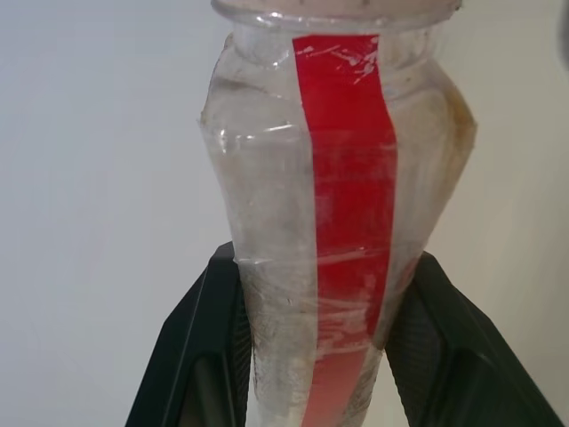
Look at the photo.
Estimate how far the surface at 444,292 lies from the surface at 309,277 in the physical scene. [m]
0.026 m.
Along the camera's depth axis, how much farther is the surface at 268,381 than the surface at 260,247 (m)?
0.021 m.
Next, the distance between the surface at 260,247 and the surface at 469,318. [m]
0.040 m.
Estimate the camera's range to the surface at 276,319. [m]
0.070 m.
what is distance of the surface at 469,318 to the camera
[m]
0.064 m.
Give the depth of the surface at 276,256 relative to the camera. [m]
0.063 m.
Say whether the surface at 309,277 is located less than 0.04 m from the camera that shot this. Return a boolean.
False
